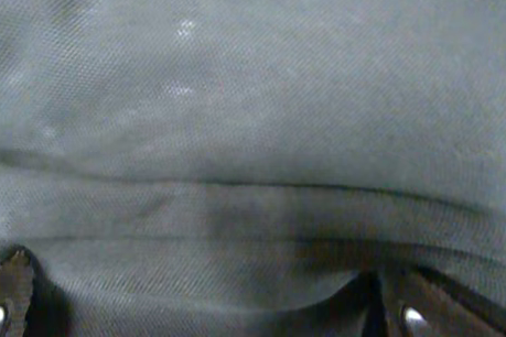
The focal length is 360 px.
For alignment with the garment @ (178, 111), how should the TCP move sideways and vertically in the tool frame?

left 7 millimetres and up 34 millimetres

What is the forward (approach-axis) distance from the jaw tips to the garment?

24 millimetres

